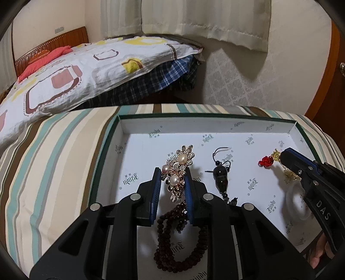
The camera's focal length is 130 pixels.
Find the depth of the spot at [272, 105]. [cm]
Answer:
around 57.4cm
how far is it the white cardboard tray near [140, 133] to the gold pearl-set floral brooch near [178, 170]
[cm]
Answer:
around 9.8cm
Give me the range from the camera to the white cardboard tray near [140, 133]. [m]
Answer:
around 0.188m
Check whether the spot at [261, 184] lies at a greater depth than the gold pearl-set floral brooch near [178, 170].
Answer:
yes
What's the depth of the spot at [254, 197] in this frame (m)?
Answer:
around 0.126m
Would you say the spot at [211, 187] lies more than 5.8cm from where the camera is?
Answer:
yes
